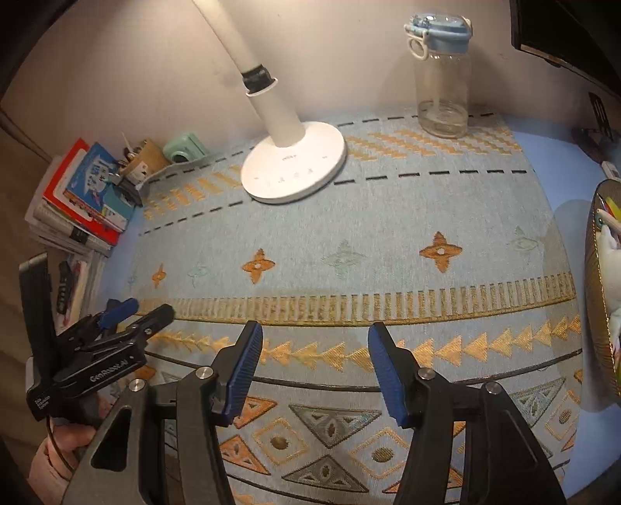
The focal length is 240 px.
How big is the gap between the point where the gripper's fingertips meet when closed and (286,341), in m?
0.092

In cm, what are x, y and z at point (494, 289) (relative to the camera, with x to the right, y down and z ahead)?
(15.8, 2.1, 16.7)

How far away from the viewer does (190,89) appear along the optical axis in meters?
0.261

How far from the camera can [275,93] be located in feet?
0.791

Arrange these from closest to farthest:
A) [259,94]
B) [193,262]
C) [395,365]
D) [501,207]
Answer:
[395,365], [501,207], [259,94], [193,262]

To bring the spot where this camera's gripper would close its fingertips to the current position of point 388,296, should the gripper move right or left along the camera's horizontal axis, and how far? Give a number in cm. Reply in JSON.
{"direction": "right", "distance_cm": 6.2}

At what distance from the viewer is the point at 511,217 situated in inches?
7.19

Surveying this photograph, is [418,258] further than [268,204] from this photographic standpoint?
No

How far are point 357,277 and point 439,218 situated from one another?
0.101m

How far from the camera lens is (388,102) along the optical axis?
28.7 centimetres

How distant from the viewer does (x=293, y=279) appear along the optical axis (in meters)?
0.231

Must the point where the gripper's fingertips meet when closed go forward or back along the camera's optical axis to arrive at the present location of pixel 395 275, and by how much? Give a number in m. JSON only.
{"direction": "forward", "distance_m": 0.073}

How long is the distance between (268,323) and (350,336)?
8.0 centimetres

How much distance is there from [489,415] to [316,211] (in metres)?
0.238

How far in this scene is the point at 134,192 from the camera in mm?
370

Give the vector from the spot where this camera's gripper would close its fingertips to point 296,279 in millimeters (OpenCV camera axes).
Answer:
(-18, -23, 101)

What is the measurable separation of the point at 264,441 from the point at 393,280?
195 millimetres

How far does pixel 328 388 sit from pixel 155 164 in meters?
0.487

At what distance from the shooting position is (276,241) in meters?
0.255

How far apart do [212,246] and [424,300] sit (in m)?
0.249

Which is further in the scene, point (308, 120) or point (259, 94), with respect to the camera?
point (308, 120)

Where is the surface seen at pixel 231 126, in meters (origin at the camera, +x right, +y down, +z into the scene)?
(-0.140, -0.234, 0.339)

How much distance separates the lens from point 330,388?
18.5cm

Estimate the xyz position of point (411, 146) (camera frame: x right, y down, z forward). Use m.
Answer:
(0.120, -0.148, 0.256)

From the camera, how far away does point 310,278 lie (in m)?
0.226

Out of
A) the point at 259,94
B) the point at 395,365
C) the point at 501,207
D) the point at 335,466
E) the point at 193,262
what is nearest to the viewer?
the point at 395,365

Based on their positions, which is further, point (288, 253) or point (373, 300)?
point (288, 253)
